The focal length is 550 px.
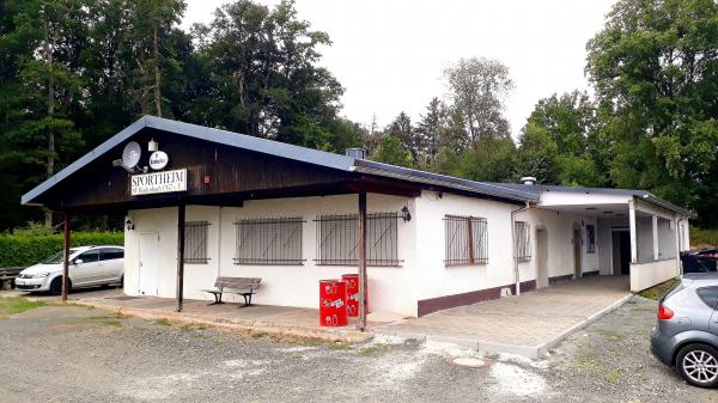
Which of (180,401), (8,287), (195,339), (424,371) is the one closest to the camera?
(180,401)

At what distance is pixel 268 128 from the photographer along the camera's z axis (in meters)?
44.6

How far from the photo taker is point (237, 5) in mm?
44281

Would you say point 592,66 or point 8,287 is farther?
point 592,66

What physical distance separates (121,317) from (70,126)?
2320 cm

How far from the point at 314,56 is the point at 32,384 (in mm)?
41568

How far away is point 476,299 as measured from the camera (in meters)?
13.8

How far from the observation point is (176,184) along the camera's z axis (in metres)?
12.0

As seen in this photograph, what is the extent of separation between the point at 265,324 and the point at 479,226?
6097 millimetres

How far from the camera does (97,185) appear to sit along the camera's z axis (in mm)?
14172

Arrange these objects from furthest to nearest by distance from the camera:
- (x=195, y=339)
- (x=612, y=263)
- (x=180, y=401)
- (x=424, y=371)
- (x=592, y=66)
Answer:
(x=592, y=66) > (x=612, y=263) > (x=195, y=339) > (x=424, y=371) > (x=180, y=401)

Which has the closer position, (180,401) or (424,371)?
(180,401)

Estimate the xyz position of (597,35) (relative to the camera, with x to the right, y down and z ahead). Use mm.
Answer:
(16434, -11450, 37812)

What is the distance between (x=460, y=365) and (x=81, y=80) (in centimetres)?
3288

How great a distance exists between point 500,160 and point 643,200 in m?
24.6

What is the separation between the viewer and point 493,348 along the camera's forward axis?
336 inches

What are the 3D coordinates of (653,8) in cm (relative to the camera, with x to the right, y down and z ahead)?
(1834, -1198, 3416)

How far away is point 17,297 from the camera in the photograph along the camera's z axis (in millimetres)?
17203

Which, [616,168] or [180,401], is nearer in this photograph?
[180,401]

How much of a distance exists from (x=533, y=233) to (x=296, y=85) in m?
31.5

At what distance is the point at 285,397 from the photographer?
6434 mm

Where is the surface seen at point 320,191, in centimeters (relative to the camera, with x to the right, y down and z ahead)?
(-85, -21, 1201)

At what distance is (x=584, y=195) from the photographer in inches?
643
